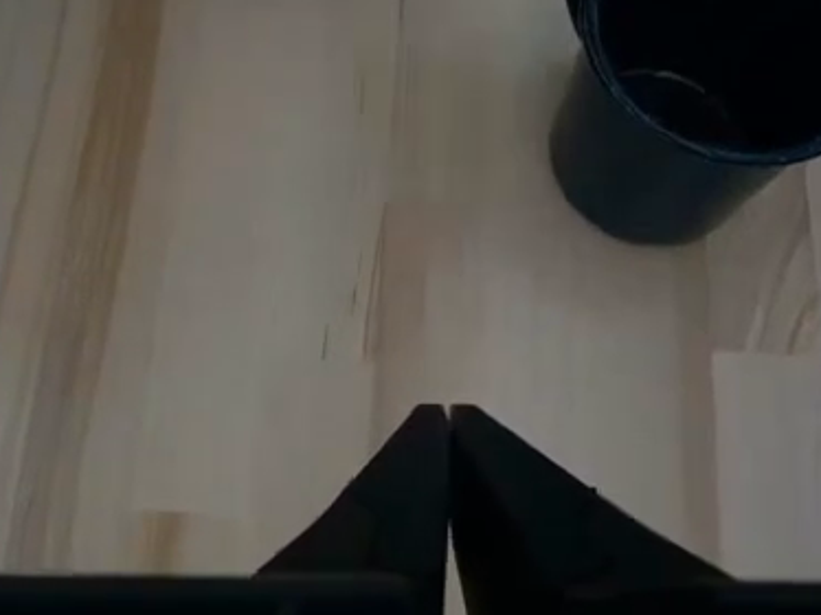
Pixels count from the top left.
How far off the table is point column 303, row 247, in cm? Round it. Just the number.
0
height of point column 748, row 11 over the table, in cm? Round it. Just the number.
6
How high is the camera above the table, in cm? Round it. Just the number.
29
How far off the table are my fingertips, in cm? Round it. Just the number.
18
